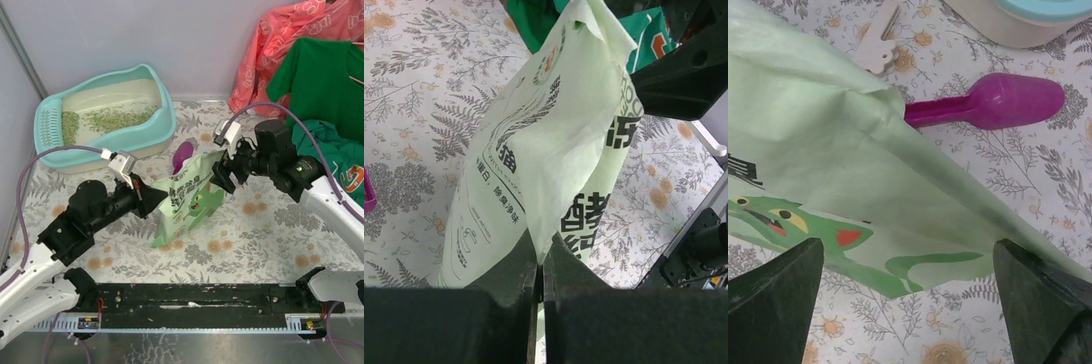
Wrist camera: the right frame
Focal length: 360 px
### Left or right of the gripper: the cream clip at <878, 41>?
Pretty sure it's left.

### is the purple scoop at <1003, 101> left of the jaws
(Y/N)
N

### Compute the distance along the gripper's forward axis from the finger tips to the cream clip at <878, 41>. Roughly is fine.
12 inches along the approach axis.

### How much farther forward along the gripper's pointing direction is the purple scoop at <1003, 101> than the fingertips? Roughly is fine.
Estimated 9 inches.

